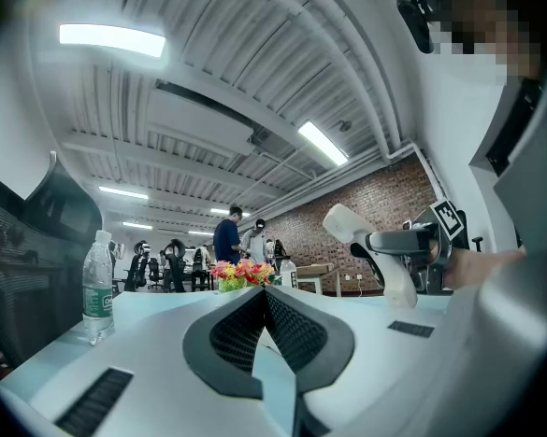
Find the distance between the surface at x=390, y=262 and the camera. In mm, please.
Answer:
approx. 165 mm
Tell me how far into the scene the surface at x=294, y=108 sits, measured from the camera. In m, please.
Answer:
approx. 1.897 m
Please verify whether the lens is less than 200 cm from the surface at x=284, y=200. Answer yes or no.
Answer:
no
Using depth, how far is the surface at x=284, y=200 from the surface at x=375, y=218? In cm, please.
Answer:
approx. 247.3 cm
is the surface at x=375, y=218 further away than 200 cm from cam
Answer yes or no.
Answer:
yes
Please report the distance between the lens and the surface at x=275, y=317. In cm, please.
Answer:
approx. 8.5 cm
